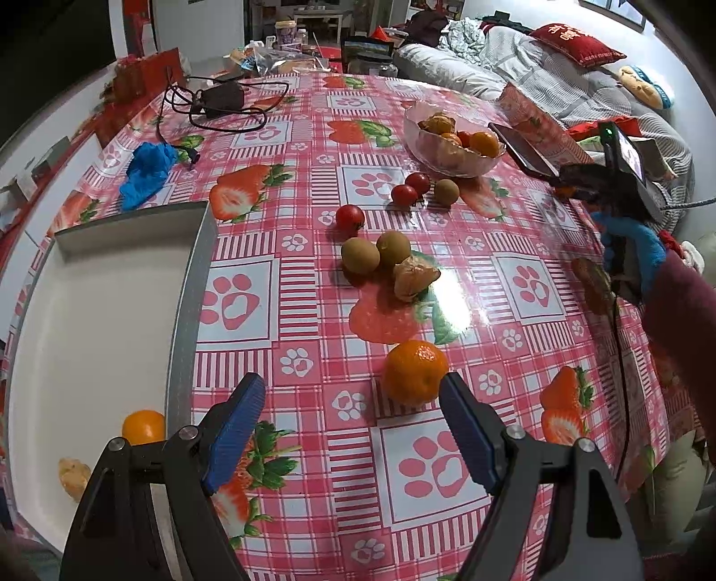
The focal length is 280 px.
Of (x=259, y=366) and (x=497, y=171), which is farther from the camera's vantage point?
(x=497, y=171)

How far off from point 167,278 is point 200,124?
12.21 inches

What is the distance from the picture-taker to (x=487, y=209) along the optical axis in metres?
0.25

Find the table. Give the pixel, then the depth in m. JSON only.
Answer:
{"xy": [313, 313], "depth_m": 0.179}

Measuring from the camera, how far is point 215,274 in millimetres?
187

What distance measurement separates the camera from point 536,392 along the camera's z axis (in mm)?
164

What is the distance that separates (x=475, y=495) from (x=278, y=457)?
0.12m

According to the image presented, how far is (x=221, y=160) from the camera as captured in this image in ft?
0.84

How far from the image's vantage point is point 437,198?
0.784ft

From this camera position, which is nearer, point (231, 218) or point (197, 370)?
point (197, 370)

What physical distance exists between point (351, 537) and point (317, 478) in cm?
4.3

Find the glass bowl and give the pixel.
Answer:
(452,148)

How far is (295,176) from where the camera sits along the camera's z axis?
0.804 feet

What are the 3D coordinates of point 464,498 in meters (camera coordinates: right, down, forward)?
(0.070, 0.120, 0.128)

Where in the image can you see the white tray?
(103,313)

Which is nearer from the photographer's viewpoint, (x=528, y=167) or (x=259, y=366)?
(x=259, y=366)

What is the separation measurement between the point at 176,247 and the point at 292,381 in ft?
0.49

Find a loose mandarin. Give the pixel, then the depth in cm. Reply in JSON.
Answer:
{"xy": [416, 371], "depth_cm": 13.7}

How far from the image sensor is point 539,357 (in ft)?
0.58

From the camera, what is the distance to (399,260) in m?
0.19

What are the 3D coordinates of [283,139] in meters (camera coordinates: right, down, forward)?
(-0.082, -0.200, 0.281)
